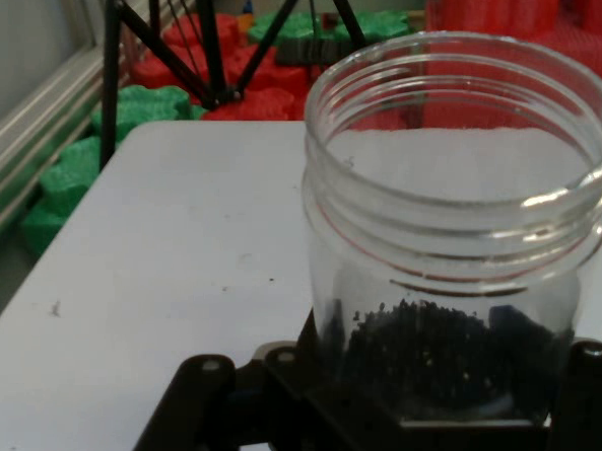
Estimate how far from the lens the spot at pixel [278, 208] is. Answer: 555 millimeters
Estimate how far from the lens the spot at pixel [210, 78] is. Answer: 829 millimeters
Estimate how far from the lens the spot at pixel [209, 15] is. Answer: 770 millimeters
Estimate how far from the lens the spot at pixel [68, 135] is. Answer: 816 millimeters
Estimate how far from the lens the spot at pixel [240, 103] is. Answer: 843 millimeters
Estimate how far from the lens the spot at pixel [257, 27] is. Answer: 1089 millimeters
